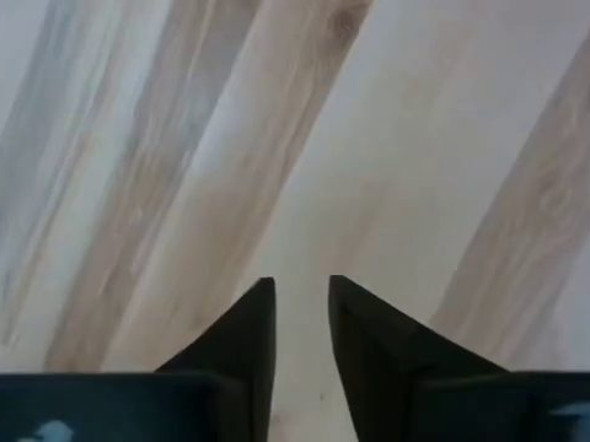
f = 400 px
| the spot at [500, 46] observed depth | 18 cm |
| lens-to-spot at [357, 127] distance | 18 cm |
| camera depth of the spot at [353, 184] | 18 cm |
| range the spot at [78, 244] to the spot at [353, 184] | 13 cm |
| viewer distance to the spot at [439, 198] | 19 cm |
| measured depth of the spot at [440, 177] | 18 cm |
